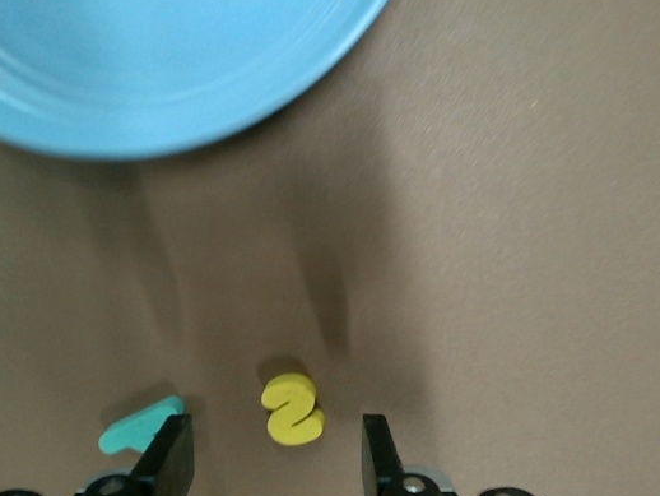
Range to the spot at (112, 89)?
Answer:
0.161 m
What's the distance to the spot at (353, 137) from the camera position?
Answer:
0.167 m
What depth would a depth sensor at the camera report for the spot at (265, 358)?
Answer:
0.182 m
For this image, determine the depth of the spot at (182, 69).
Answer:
0.160 m
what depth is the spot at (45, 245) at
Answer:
0.178 m
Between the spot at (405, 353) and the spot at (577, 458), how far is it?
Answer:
0.075 m
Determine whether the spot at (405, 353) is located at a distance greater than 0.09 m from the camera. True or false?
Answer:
true
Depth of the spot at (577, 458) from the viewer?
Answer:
0.184 m
